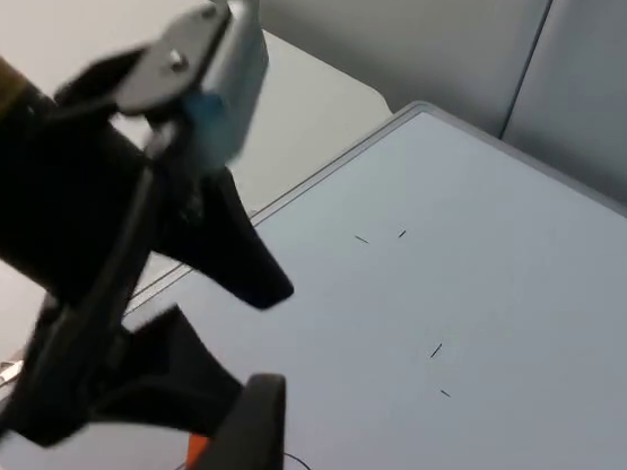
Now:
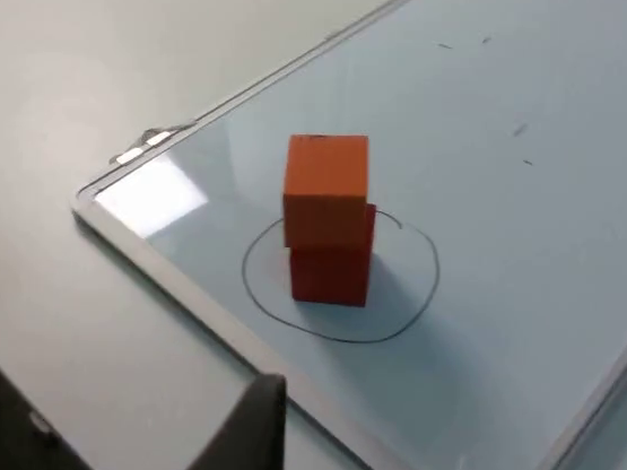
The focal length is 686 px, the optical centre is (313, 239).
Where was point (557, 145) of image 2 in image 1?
[471, 369]
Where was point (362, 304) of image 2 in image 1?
out of view
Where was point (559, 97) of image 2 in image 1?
[473, 309]
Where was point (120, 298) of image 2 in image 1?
out of view
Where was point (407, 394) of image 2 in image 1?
out of view
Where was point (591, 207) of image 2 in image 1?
[504, 450]
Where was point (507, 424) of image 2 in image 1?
out of view
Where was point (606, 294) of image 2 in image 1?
out of view
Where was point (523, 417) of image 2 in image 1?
out of view
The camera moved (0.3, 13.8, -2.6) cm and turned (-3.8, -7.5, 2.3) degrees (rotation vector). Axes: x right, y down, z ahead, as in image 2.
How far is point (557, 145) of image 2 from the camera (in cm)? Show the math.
In image 1: (471, 369)
Lens distortion: small
Corrected for the turn = (471, 369) rotated by (3.8, 7.5, -2.3) degrees = (571, 318)
Shift in y = 318 - 145 = 173 px
Pixels from centre = 318 - 239 = 79 px
Depth = (focal length · move down - pixels from centre · move ahead) / shift = (686 · 13.8 - 79 · (-2.6)) / 173 = (9466.8 - (-205.4)) / 173 = 9672.2 / 173 = 55.9 cm
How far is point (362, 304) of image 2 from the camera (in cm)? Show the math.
In image 1: out of view, so can't triangulate
Depth ≈ 45.8 cm
